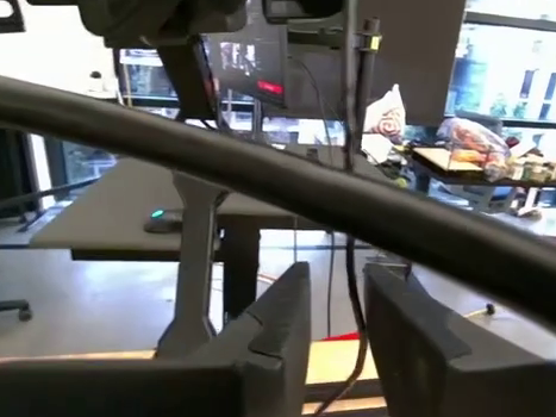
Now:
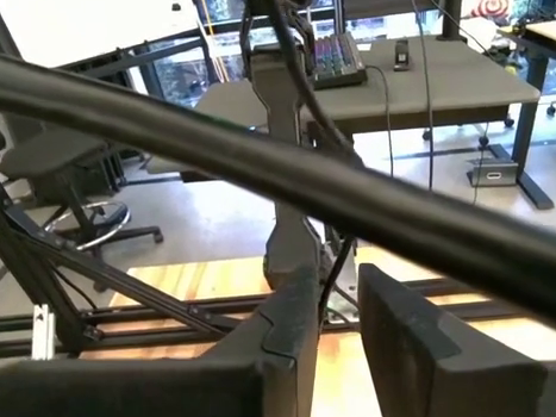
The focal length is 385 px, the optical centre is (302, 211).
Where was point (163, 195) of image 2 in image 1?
[42, 265]
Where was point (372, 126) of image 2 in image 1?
[278, 224]
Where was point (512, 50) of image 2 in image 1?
[403, 165]
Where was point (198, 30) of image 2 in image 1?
[115, 100]
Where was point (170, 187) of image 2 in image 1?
[54, 257]
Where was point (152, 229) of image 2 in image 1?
[19, 303]
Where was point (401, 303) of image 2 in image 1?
on the gripper
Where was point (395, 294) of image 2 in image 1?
on the gripper
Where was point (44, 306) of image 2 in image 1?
out of view
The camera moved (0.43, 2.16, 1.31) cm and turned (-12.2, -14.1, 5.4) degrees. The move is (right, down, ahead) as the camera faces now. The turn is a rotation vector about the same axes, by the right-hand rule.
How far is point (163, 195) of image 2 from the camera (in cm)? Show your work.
Match in image 1: (42, 265)
Lens distortion: small
Without the rotation = (42, 265) rotated by (12.2, 14.1, -5.4) degrees = (166, 198)
Disparity in x = 166 - 163 = 3 px, too small to triangulate
Depth by eye ≈ 255.0 cm
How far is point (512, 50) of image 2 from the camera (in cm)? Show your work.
Match in image 1: (403, 165)
Lens distortion: small
Without the rotation = (403, 165) rotated by (12.2, 14.1, -5.4) degrees = (513, 52)
Disparity in y = 52 - 50 = 2 px, too small to triangulate
Depth by eye ≈ 239.8 cm
